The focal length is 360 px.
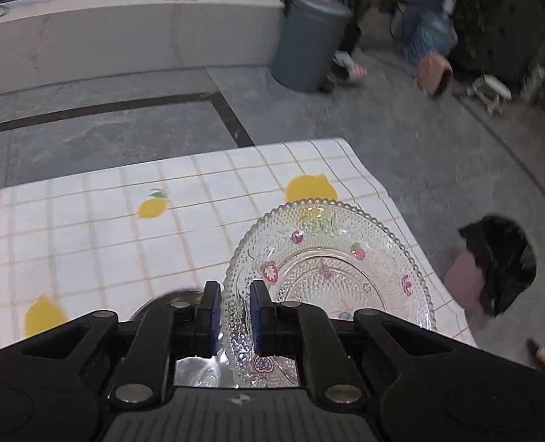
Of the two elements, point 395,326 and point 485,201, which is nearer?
point 395,326

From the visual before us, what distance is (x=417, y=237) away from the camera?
108.2 cm

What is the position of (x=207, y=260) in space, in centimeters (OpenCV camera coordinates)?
(-7.1, 4.4, 38.5)

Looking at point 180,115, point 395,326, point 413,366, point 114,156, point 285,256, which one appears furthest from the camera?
point 180,115

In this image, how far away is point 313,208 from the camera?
20.5 centimetres

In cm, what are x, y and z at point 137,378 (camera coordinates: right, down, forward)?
(-2.7, 3.3, 6.4)

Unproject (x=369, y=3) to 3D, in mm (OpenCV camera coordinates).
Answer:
(524, -1106, 1540)

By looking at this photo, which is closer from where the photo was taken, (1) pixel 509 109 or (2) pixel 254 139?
(2) pixel 254 139

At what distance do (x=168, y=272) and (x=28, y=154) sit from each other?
0.860 m

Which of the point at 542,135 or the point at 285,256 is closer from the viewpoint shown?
the point at 285,256

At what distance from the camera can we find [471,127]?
5.820 feet

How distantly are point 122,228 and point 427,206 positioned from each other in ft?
3.577

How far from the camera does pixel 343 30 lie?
1292 millimetres

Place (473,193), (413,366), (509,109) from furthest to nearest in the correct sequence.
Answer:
(509,109), (473,193), (413,366)

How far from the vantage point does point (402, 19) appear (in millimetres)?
1957

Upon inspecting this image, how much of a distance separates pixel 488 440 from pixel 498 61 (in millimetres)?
3076

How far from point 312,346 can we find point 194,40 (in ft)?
4.780

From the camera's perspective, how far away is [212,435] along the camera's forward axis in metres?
0.051

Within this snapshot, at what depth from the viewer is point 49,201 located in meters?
0.371

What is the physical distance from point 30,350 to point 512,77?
3485mm

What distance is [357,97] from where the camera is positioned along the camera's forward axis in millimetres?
1558

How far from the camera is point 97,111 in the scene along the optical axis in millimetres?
1075

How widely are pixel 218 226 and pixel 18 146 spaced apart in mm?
902
